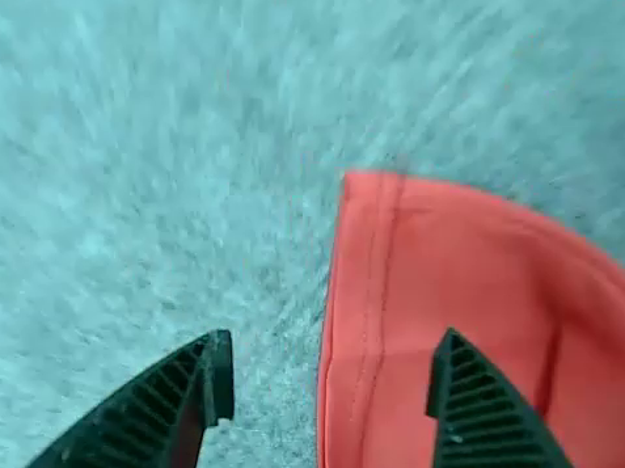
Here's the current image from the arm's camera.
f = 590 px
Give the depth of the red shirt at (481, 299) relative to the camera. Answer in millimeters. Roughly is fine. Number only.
182
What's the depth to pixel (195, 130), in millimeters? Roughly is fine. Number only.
180
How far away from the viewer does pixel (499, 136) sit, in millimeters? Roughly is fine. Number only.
187
